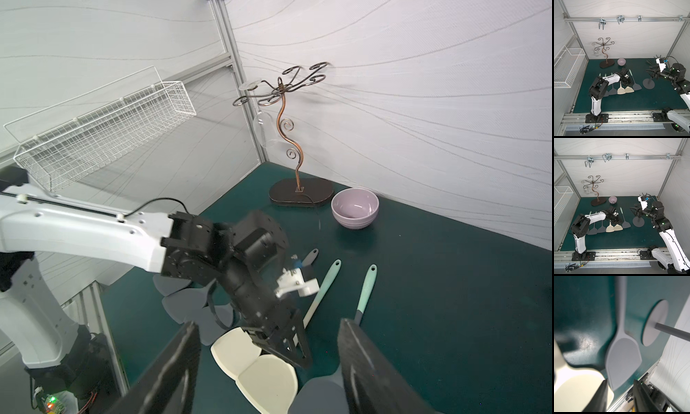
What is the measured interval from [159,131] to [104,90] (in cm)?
16.0

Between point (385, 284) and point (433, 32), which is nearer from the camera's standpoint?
point (433, 32)

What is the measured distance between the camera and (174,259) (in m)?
0.302

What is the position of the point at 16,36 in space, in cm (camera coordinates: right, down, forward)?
(-55.0, -33.5, 45.8)

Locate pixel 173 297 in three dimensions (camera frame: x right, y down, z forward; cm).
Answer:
(-26.0, 21.5, 58.1)

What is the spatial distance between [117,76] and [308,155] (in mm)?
600

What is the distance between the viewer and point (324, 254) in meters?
0.603

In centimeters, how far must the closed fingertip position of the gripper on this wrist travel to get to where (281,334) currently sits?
28.4

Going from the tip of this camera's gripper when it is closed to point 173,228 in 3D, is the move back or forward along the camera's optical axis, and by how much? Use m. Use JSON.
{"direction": "forward", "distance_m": 0.221}

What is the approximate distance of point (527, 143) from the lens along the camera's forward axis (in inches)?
16.51

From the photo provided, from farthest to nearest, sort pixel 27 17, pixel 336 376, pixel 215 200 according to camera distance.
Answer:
pixel 215 200
pixel 27 17
pixel 336 376

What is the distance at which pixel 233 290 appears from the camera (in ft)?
1.139

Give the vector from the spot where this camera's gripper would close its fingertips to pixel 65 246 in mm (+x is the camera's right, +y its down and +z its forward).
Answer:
(-249, -5, 171)

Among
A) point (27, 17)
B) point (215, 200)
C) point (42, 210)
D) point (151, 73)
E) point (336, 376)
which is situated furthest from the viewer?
point (215, 200)

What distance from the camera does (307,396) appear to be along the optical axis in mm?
400

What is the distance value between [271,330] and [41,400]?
1.591 ft

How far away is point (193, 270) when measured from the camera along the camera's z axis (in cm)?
31.8

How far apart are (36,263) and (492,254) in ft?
2.699

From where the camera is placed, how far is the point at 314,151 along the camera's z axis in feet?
2.572

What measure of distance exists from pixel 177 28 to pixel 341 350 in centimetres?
82.4

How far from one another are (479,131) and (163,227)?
1.898 feet

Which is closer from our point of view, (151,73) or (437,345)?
(437,345)

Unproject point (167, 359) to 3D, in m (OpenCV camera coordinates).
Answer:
(-0.037, 0.048, 0.078)

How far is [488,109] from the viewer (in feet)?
1.402

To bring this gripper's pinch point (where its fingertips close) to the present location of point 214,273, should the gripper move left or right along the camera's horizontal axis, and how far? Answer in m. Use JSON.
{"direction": "left", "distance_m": 0.085}

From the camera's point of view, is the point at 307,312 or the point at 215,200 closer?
the point at 307,312

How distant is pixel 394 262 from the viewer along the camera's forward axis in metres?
0.548
